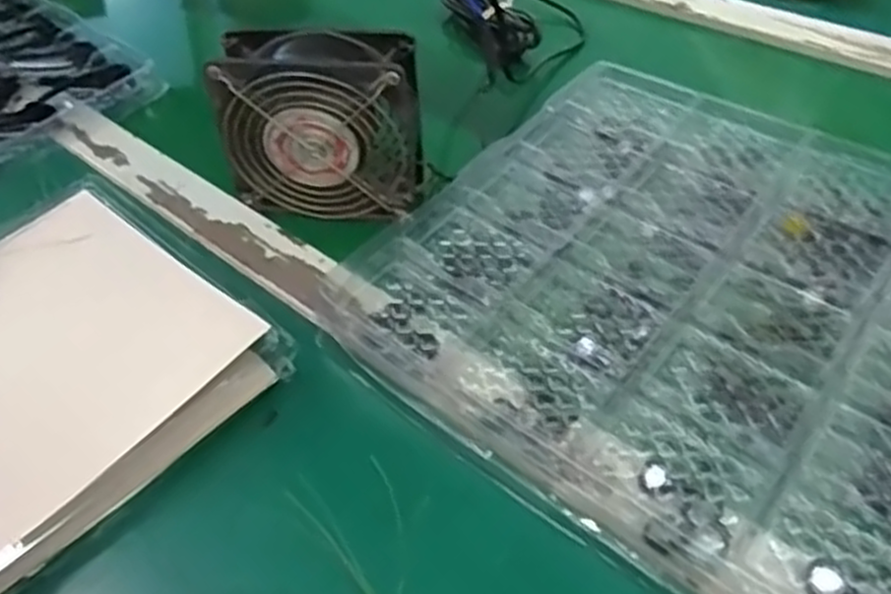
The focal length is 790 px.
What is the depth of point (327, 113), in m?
0.464
